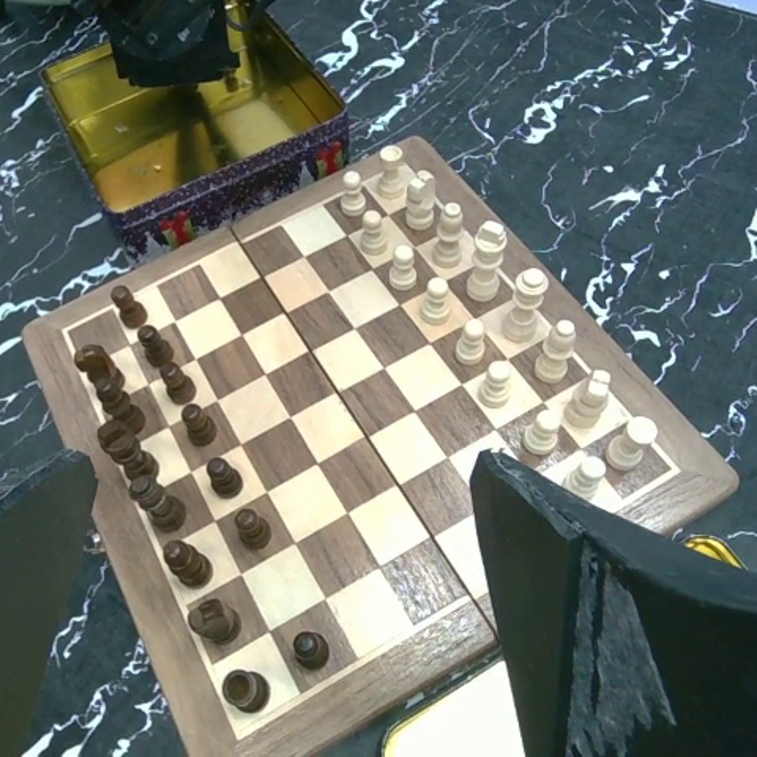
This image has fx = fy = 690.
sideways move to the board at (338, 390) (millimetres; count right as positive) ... 23
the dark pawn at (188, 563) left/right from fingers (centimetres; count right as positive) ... -4.7
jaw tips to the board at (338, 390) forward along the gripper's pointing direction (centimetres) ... 15.3
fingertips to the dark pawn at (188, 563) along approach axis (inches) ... 2.1
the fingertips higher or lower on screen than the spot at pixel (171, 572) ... higher
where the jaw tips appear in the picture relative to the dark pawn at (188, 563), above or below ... above
